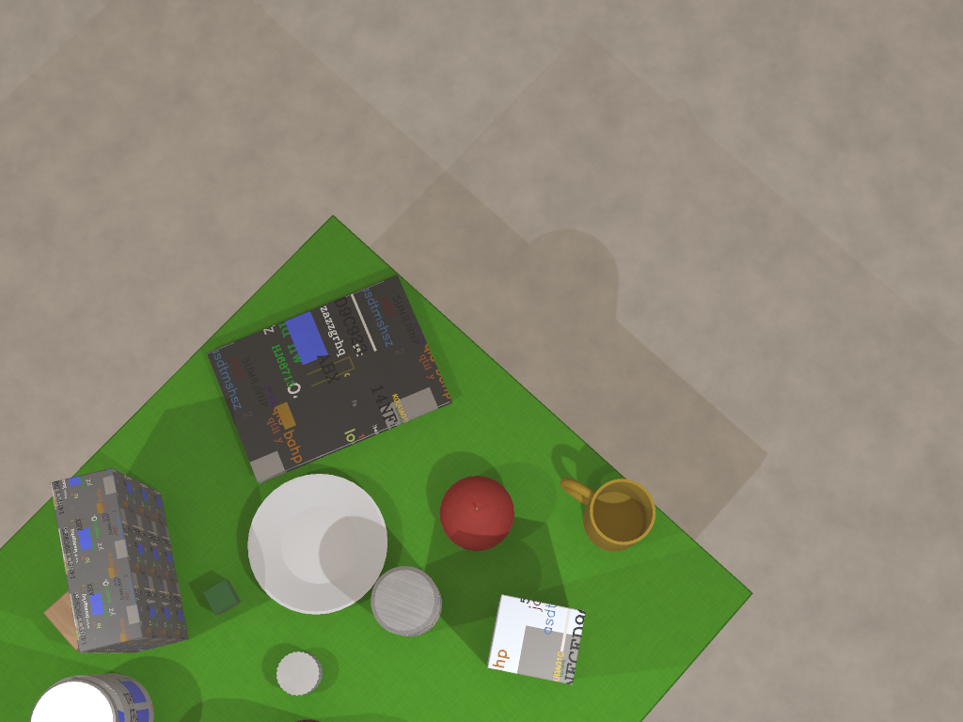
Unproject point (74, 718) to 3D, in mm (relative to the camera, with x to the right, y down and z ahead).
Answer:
(-381, 335, 1246)

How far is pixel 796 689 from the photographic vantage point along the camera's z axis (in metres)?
1.987

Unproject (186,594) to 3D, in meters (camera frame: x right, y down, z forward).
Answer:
(-0.312, 0.248, 1.411)

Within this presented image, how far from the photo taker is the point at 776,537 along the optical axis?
2035 millimetres

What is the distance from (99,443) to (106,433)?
0.018m

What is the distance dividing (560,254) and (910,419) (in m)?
0.606

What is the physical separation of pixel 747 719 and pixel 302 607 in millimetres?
873

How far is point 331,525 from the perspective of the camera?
56.02 inches

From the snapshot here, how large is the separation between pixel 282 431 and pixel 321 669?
25.4 cm

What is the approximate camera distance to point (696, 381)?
6.850 feet

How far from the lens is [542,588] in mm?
1413

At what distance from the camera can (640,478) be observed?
6.742 feet

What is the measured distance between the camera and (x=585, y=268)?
2127 mm

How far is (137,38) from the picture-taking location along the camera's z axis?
2.213 m

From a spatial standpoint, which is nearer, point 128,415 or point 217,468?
point 217,468

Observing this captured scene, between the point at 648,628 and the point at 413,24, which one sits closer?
the point at 648,628

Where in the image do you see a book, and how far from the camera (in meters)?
[328, 379], 1.446 meters

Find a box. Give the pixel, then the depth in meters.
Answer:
(118, 563), 1.224 meters
